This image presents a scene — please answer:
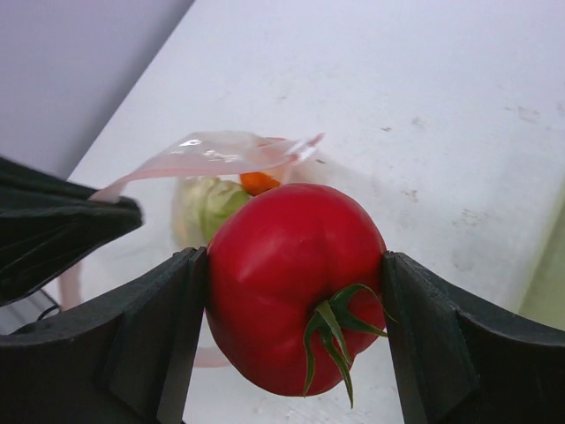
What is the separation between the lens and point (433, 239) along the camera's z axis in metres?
0.409

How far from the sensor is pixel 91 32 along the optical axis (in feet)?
1.989

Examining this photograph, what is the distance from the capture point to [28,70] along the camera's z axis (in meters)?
0.559

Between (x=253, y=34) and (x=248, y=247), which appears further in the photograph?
(x=253, y=34)

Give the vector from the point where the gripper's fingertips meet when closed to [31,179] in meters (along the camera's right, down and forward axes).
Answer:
(-0.126, -0.034, 0.042)

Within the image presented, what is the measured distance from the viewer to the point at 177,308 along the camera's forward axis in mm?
113

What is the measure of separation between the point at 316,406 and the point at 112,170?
46.4 cm

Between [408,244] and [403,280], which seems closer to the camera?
[403,280]

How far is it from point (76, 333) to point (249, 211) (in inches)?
3.04

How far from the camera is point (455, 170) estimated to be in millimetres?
427

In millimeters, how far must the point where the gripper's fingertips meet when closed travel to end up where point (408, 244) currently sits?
300

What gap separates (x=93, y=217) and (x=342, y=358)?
0.490ft

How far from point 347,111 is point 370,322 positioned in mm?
413

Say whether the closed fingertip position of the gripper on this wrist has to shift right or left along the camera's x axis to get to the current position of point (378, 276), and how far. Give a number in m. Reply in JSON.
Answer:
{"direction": "right", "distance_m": 0.030}

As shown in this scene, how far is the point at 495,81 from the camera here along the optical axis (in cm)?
44.7

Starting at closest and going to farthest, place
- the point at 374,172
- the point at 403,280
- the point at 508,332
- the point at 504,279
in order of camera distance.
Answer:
the point at 508,332 < the point at 403,280 < the point at 504,279 < the point at 374,172

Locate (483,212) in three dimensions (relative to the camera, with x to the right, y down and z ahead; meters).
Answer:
(0.216, 0.000, 0.400)

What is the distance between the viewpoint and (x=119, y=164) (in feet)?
2.032

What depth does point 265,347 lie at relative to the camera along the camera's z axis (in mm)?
127

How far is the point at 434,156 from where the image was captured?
441 millimetres

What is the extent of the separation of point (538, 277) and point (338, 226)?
32.7cm

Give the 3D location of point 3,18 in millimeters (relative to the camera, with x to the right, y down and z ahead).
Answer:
(-364, -252, 512)

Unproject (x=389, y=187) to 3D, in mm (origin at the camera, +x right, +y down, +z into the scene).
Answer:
(127, -29, 447)

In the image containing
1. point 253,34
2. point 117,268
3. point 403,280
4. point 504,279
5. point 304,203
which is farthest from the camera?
point 253,34

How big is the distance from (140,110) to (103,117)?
3.22 inches

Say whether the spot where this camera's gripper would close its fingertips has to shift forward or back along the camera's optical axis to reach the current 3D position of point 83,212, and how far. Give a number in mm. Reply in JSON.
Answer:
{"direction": "forward", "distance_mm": 50}

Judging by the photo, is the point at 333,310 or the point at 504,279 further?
the point at 504,279
